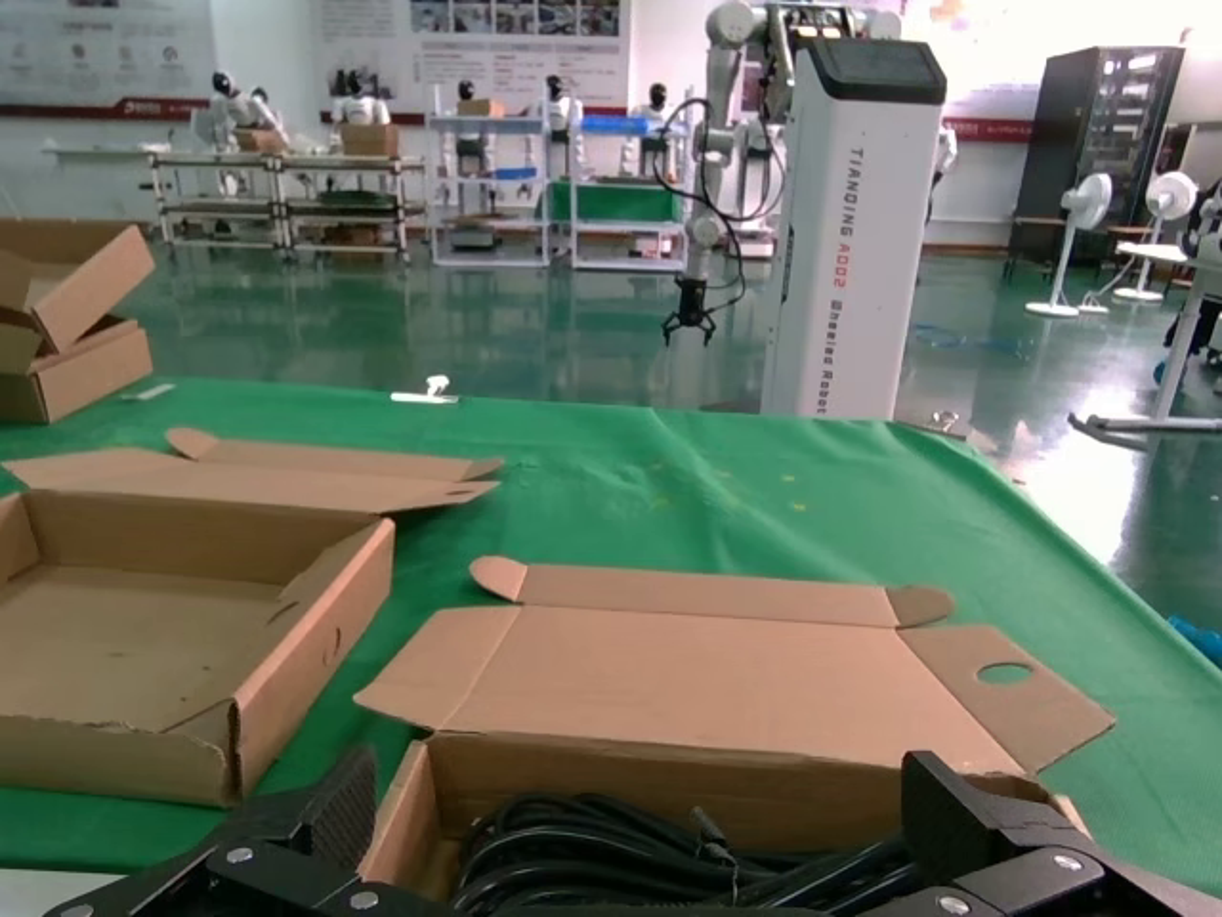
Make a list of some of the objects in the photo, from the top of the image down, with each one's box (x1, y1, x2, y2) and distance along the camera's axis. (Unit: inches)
- white robot cabinet: [663, 2, 945, 418]; 54.8 in
- black server rack: [1008, 46, 1184, 262]; 175.2 in
- open cardboard box: [456, 99, 506, 118]; 189.7 in
- metal shelf rack: [567, 107, 693, 273]; 188.3 in
- open cardboard box: [340, 124, 399, 159]; 186.6 in
- open cardboard box: [235, 128, 288, 155]; 192.0 in
- metal shelf rack: [147, 151, 286, 258]; 199.3 in
- metal shelf rack: [273, 155, 426, 266]; 191.0 in
- white pedestal fan: [1113, 172, 1197, 304]; 156.0 in
- white pedestal fan: [1025, 174, 1111, 317]; 169.6 in
- green storage bin: [550, 181, 684, 224]; 178.4 in
- green storage bin: [317, 189, 395, 208]; 192.4 in
- open cardboard box: [0, 220, 153, 424]; 27.9 in
- open cardboard box: [0, 430, 500, 804]; 17.1 in
- open cardboard box: [357, 558, 1113, 900]; 13.5 in
- coiled black cable: [451, 795, 920, 917]; 10.9 in

